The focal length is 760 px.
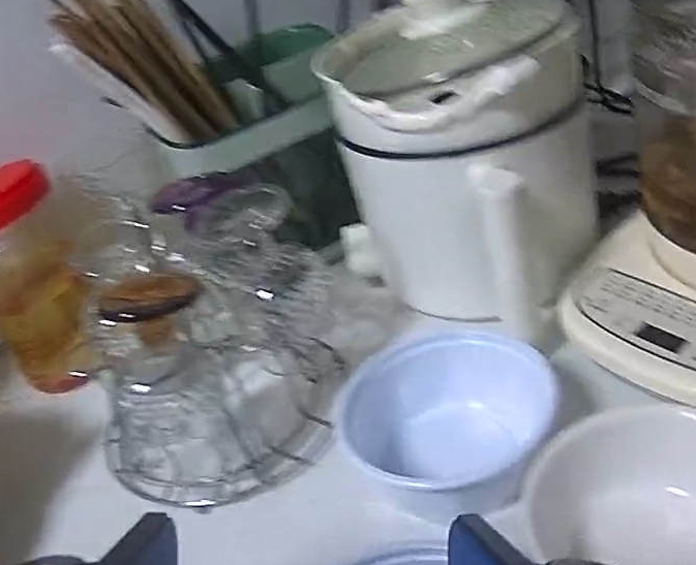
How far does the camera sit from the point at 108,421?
537 millimetres

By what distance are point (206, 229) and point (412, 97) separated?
0.473ft

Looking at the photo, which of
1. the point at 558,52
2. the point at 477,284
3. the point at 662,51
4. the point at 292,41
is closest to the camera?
the point at 662,51

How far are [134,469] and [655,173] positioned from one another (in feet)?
1.240

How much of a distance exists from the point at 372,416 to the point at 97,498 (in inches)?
7.56

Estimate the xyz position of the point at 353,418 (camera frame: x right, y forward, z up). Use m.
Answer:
(0.003, 0.417, -0.075)

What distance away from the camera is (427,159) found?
450mm

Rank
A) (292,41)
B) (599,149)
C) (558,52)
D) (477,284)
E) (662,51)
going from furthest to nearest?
(599,149)
(292,41)
(477,284)
(558,52)
(662,51)

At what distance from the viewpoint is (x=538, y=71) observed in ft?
1.394

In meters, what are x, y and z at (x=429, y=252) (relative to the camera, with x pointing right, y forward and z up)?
(0.053, 0.495, 0.020)

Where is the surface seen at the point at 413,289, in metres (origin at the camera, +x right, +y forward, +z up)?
(0.045, 0.531, -0.005)

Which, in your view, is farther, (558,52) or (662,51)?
(558,52)

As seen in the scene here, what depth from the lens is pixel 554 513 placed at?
0.343 meters

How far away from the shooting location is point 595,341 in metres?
0.424

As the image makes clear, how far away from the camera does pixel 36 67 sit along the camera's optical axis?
1.879 feet

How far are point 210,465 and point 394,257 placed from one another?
18.7cm

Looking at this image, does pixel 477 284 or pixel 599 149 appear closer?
pixel 477 284

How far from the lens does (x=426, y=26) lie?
18.29 inches

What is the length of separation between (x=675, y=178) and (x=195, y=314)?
28.2 centimetres

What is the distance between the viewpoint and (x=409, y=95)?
1.417 feet

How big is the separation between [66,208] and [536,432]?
38.4 cm

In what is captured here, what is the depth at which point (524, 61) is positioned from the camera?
0.409 metres

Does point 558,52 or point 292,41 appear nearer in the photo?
point 558,52
